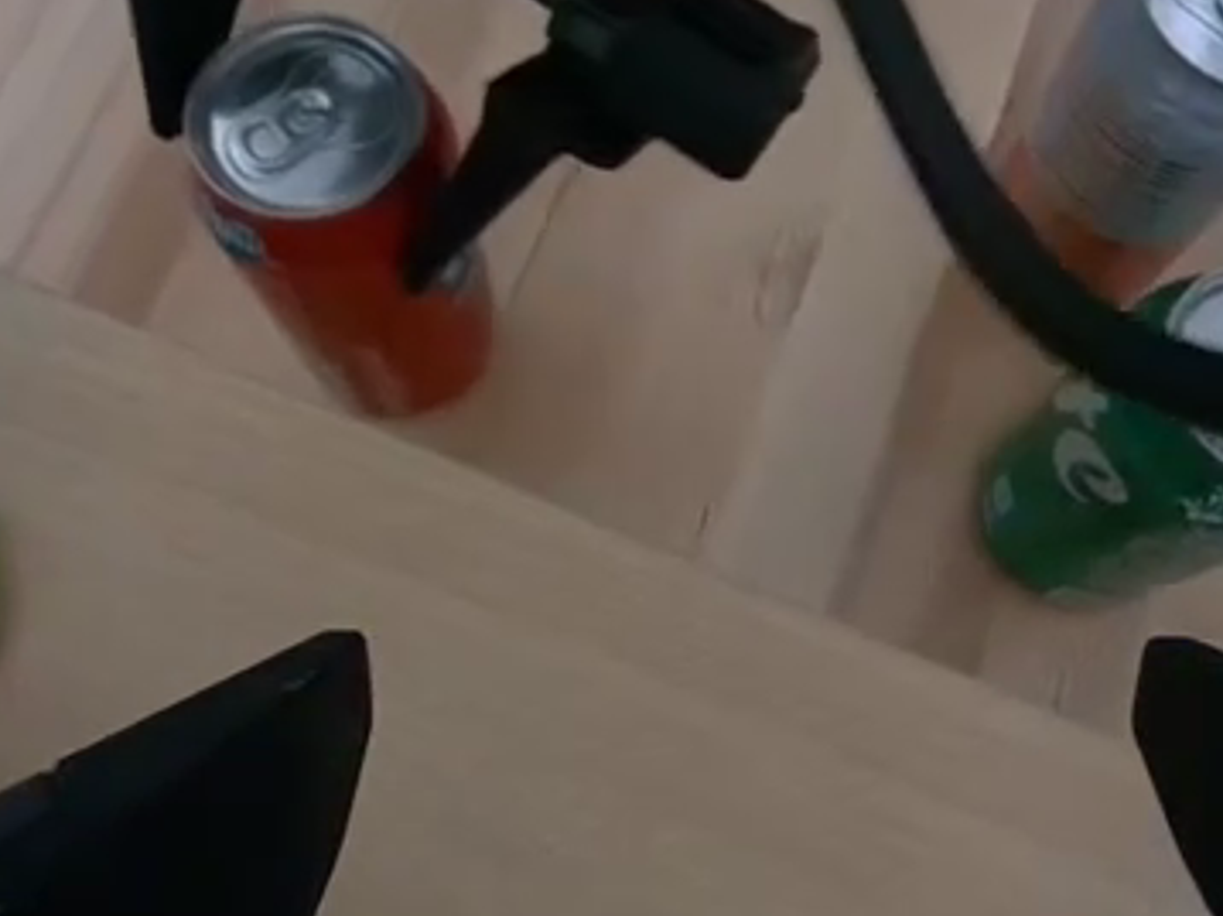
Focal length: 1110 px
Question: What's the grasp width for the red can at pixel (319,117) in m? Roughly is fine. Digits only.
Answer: 0.05

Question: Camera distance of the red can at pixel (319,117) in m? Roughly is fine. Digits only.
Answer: 0.25

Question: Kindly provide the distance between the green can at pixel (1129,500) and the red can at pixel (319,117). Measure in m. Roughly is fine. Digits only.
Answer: 0.21

